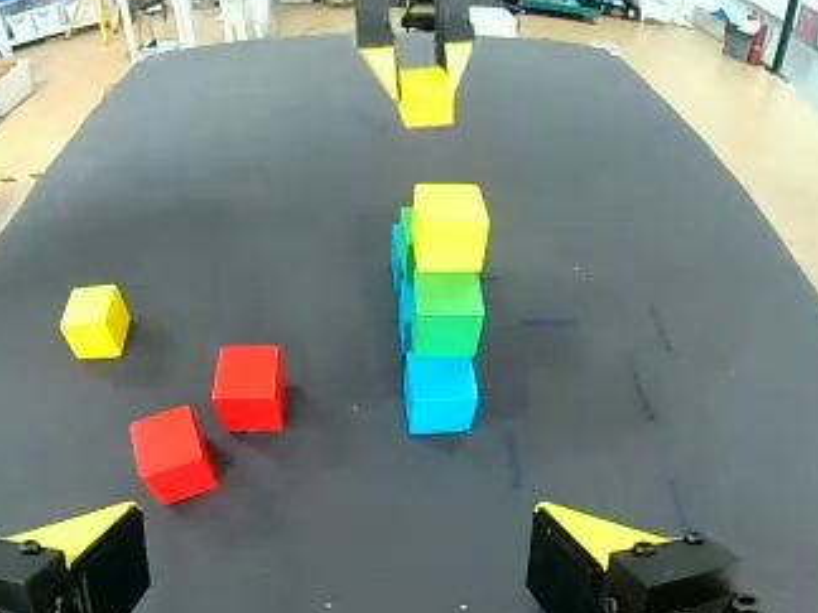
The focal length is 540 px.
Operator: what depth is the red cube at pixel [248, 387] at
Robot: Approx. 24.0 cm.
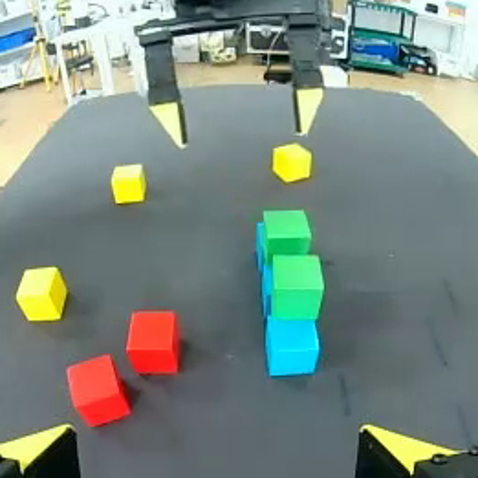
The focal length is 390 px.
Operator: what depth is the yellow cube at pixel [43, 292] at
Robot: Approx. 27.1 cm.
